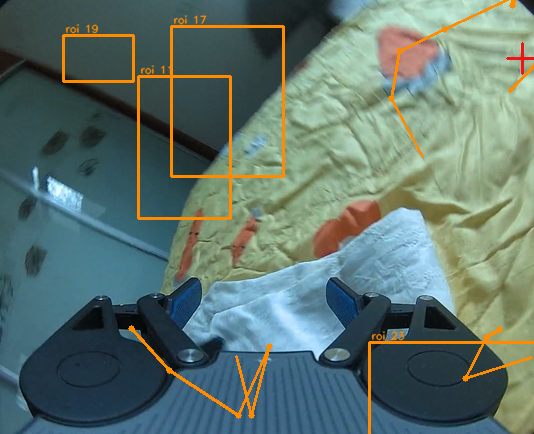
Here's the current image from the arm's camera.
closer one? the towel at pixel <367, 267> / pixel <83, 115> the towel at pixel <367, 267>
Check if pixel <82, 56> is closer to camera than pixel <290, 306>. nope
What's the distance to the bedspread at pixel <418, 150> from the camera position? 17.3 centimeters
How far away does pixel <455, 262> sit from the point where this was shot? 11.9 centimeters
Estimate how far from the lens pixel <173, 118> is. 142.2 centimeters
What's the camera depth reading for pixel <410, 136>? 18.4 centimeters
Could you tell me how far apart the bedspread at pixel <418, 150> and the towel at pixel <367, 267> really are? 11.0 centimeters
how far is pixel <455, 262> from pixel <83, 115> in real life 170.2 centimeters
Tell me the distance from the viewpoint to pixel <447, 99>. 15.5 centimeters
